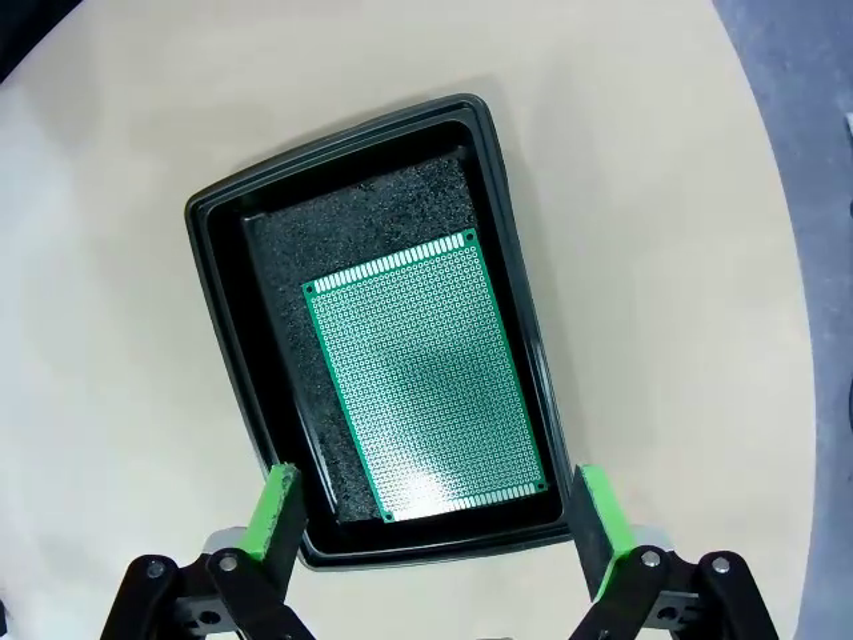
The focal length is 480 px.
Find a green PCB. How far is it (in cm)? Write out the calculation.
Location: (424, 378)
Edges: (388, 257), (466, 508)
Apparent size = √((466 - 388)² + (508 - 257)²) = 263 px
Real size ≈ 12.2 cm
Distance from the camera = focal length · real size / apparent size = 480 · 12.2 / 263 = 22.3 cm
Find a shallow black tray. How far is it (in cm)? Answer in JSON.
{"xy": [229, 322], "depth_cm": 20.4}
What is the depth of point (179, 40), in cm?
21.0
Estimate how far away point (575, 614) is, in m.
0.23
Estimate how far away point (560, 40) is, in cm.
18.3
